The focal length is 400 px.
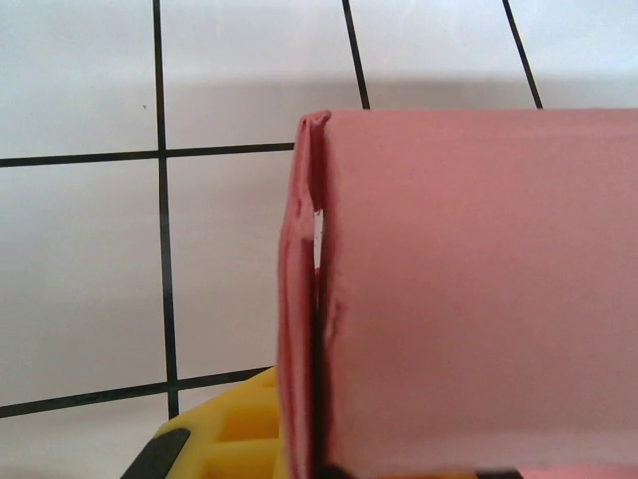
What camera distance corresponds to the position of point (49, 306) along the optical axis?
6.07 inches

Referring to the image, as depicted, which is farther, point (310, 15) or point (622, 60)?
point (622, 60)

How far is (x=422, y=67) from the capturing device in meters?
0.21

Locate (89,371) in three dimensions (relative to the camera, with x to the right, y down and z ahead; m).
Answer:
(-0.088, 0.050, 0.150)

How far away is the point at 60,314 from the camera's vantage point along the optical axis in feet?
0.51

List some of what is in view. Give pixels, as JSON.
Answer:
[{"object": "upright side wall", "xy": [300, 300]}]

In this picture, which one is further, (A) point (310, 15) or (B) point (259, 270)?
(A) point (310, 15)

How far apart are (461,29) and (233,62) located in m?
0.13

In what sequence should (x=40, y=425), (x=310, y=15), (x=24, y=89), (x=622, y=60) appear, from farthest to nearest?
(x=622, y=60), (x=310, y=15), (x=24, y=89), (x=40, y=425)

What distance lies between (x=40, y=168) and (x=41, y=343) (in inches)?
2.93

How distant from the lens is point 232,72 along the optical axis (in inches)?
7.65

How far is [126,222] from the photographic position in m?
0.17

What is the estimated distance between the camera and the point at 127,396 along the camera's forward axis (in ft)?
0.49

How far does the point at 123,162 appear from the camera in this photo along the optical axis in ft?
0.57

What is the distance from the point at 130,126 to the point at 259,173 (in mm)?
63

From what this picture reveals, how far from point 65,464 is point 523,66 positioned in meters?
0.29

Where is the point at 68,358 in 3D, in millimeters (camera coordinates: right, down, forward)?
(-96, 45, 150)

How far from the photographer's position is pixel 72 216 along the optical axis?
16.5 centimetres
